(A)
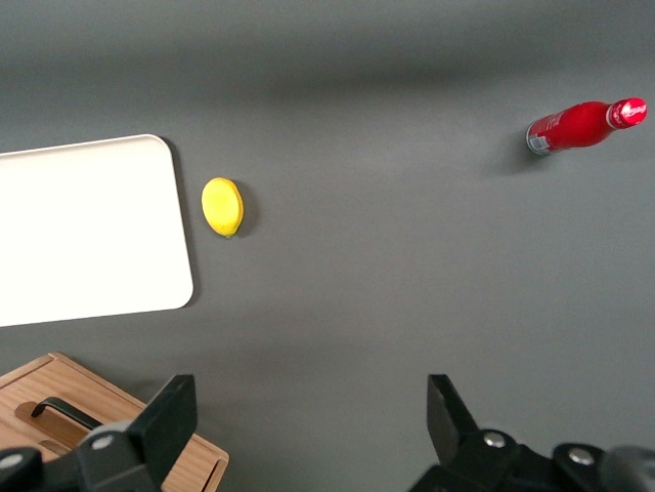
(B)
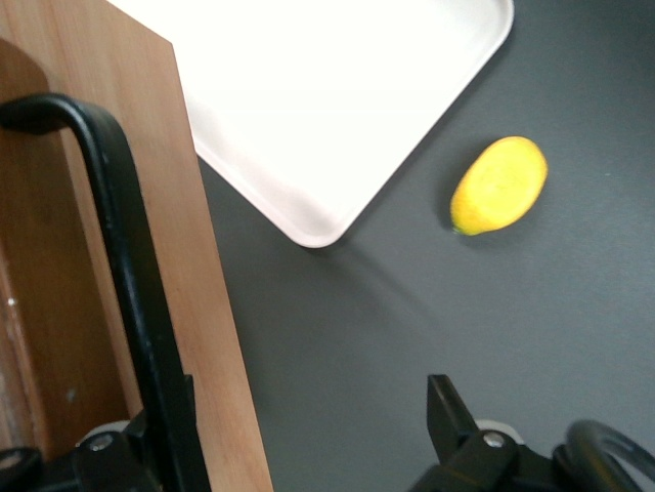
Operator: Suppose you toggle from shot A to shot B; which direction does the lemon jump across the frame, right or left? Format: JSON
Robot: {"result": "right"}
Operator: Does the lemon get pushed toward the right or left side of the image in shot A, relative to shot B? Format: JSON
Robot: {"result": "left"}
